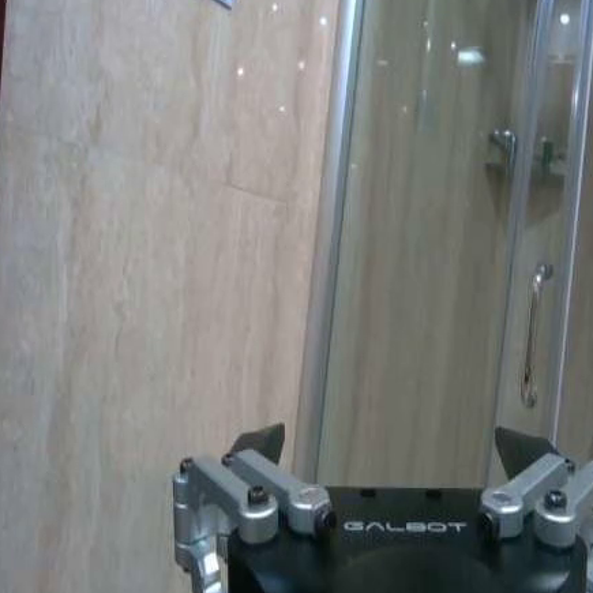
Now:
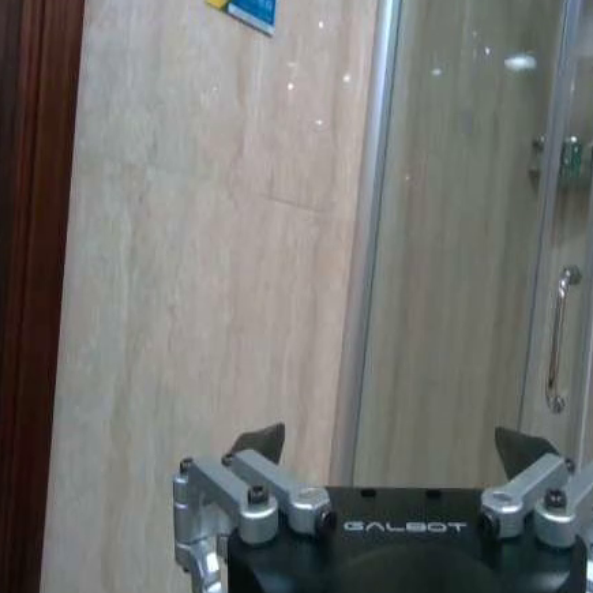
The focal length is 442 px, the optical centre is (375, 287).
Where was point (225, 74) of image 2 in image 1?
[179, 46]
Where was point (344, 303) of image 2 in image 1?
[306, 298]
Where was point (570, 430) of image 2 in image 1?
[543, 424]
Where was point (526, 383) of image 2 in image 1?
[500, 379]
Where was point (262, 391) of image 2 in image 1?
[220, 394]
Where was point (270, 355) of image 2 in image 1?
[229, 354]
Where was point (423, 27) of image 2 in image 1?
[389, 12]
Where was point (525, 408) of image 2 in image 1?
[499, 404]
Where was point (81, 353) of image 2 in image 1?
[10, 361]
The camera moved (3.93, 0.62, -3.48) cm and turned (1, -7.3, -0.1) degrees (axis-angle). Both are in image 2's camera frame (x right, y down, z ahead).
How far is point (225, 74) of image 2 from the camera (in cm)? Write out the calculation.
Match in image 1: (179, 46)
Lens distortion: small, but non-square pixels can throw off triangulation
Estimated depth: about 70.2 cm
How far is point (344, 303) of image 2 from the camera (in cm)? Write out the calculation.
Match in image 1: (306, 298)
Lens distortion: small
With the camera's turn undone = (306, 298) rotated by (-1, 7.3, 0.1) degrees = (363, 305)
Disparity in x = 363 - 344 = 19 px
Pixels from centre = 363 - 375 = -12 px
Depth = (focal length * move right - pixels from centre * move ahead) / disparity = (442 * 3.93 - (-12) * (-3.48)) / 19 = (1737.06 - 41.76) / 19 = 1695.3 / 19 = 89.2 cm
